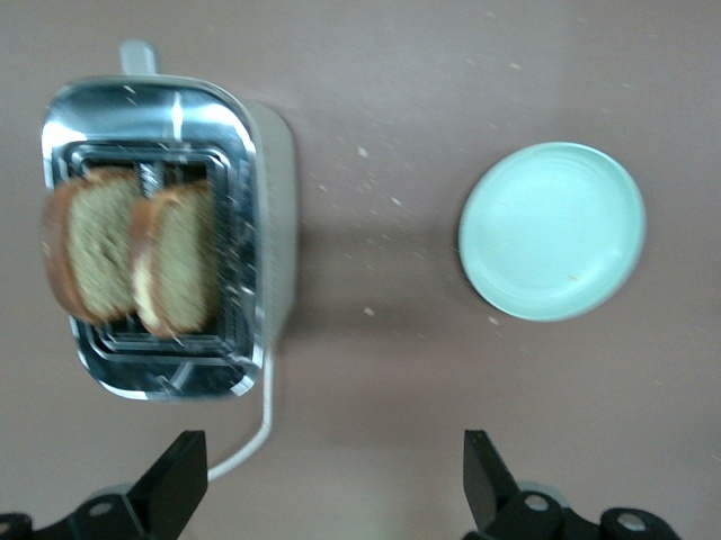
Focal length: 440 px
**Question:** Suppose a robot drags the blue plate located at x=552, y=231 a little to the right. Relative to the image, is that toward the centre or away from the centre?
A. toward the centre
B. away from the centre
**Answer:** B

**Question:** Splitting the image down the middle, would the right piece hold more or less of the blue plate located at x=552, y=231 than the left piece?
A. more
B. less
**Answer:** A

